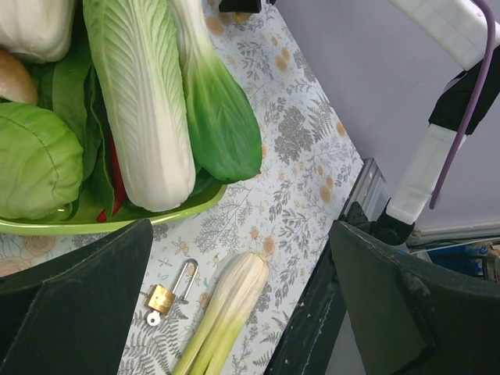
the small padlock L/R of the jaws: left
the small padlock offset from the jaw tips along pointing direction: 2in
